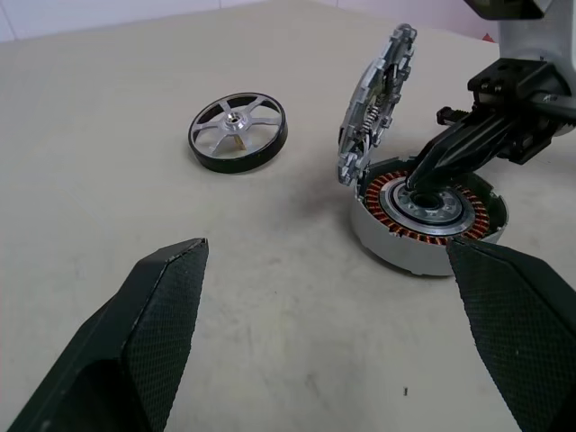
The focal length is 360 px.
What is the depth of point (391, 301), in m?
0.18
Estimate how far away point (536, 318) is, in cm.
6.6
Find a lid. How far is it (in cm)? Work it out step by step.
Location: (375, 104)
Endpoints: (343, 183), (403, 23)
Apparent size = √((403 − 343)² + (183 − 23)²) = 171 px
True size ≈ 7.7 cm
Depth = focal length × true size ÷ apparent size = 360 × 7.7 ÷ 171 = 16.2 cm
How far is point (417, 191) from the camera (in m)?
0.21
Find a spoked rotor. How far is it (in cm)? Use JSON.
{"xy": [237, 133], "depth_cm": 27.2}
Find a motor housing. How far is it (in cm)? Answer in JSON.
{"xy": [428, 221], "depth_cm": 19.6}
